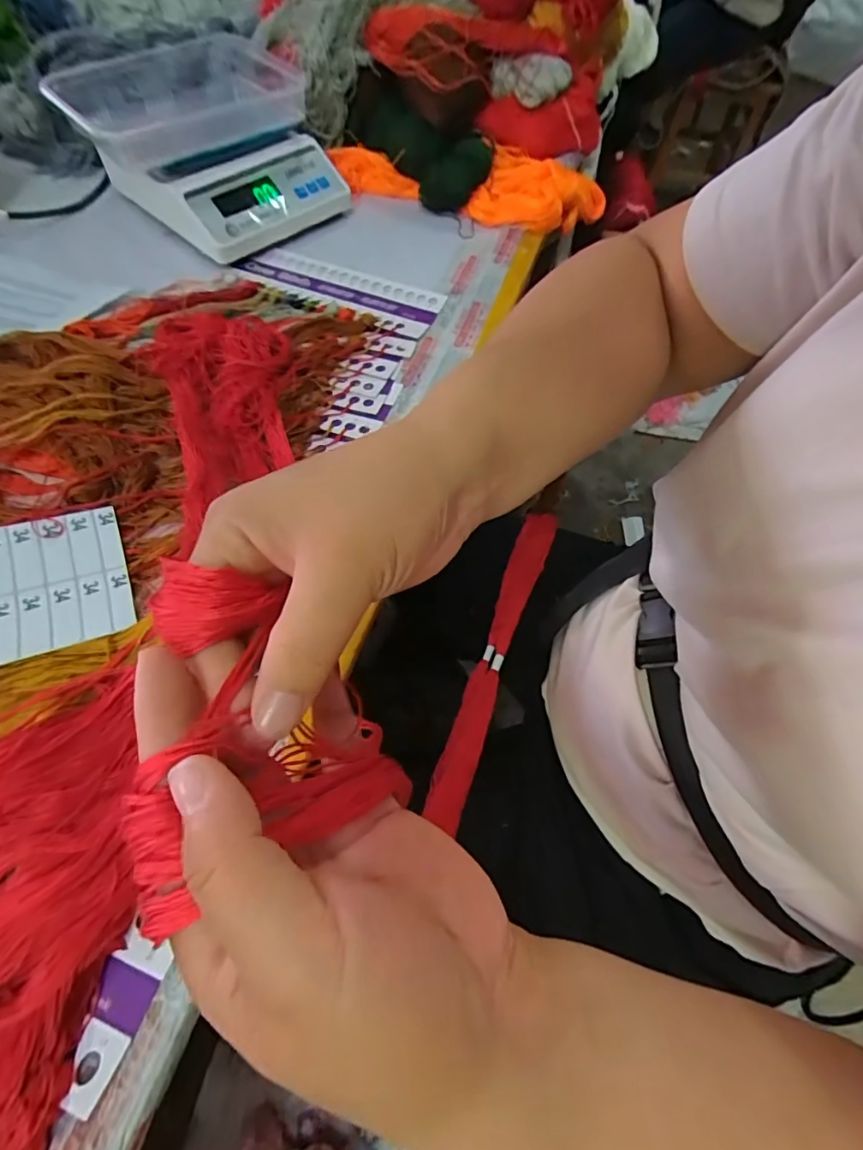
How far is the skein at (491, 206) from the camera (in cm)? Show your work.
Edge pixels: (337, 170), (606, 199)
Real size ~ 34.0 cm
Size in pixels = sqrt((606 - 337)**2 + (199 - 170)**2) = 271 px
Focal length ~ 520 px
Distance from the camera = focal length * real size / size in pixels = 520 * 34.0 / 271 = 65.2 cm
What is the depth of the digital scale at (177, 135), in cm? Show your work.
Edge pixels: (100, 157), (303, 74)
Real size ~ 25.8 cm
Size in pixels = sqrt((303 - 100)**2 + (157 - 74)**2) = 219 px
Distance from the camera = focal length * real size / size in pixels = 520 * 25.8 / 219 = 61.3 cm
